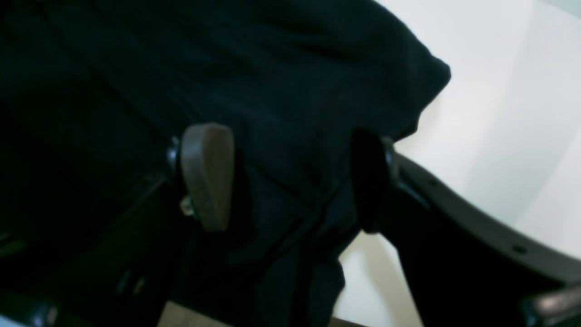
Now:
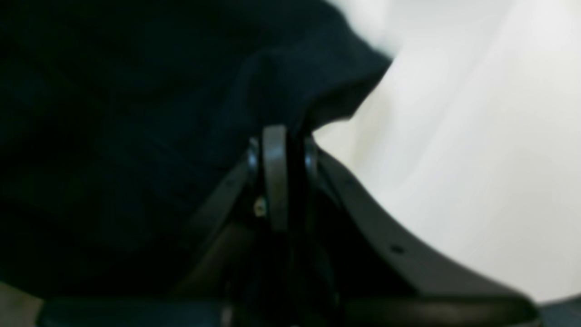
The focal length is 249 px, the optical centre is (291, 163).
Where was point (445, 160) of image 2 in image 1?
[549, 215]
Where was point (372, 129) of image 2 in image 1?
[487, 171]
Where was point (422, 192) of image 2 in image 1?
hidden
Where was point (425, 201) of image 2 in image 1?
hidden
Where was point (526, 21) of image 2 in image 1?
out of view
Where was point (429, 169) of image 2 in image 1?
[532, 222]
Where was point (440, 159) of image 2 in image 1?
[545, 213]
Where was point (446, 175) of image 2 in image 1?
[548, 231]
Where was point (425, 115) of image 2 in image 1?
[539, 166]
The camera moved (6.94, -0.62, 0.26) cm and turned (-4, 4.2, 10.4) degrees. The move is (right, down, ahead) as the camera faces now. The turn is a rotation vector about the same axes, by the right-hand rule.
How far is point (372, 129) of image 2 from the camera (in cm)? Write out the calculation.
Same point in image 1: (487, 171)
Lens distortion: small
Corrected for the turn = (487, 171) rotated by (4, -4.2, -10.4) degrees = (457, 121)
Shift in x = 457 - 372 = 85 px
Pixels from centre = 457 - 291 = 166 px
Depth = (focal length · move right - pixels from centre · move ahead) / shift = (249 · 6.94 - 166 · 0.26) / 85 = (1728.06 - 43.16) / 85 = 1684.9 / 85 = 19.8 cm
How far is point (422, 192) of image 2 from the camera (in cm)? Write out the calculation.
Same point in image 1: hidden, so can't triangulate
Estimated depth ≈ 22.1 cm
